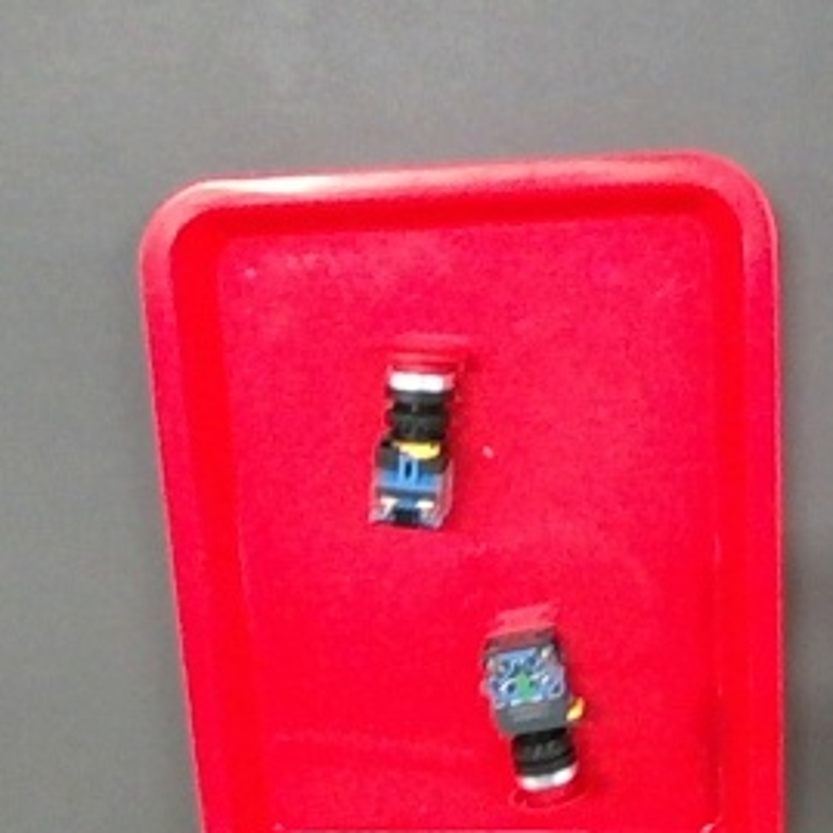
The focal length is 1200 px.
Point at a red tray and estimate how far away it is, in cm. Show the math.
Pixel: (596, 292)
Edge pixels: (171, 541), (778, 528)
Size in the image = √((778 - 171)² + (541 - 528)²) = 607 px
Real size ≈ 26.8 cm
Distance = focal length · real size / size in the image = 1200 · 26.8 / 607 = 53.0 cm
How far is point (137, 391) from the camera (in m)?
0.547
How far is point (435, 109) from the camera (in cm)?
51.4
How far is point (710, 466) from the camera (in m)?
0.535
